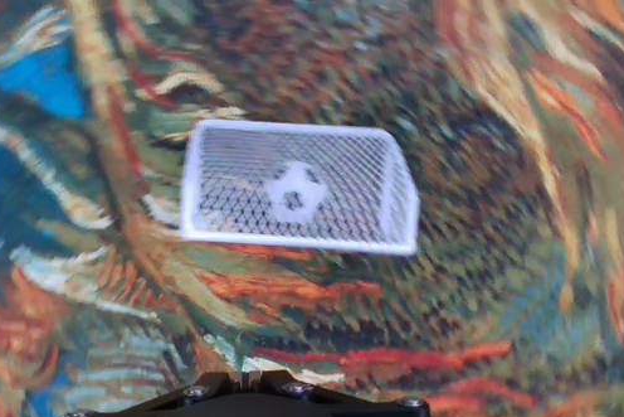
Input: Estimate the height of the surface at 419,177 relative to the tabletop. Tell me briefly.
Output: It's 0.0 centimetres up.
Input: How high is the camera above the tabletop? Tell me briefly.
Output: It's 32.8 centimetres up.
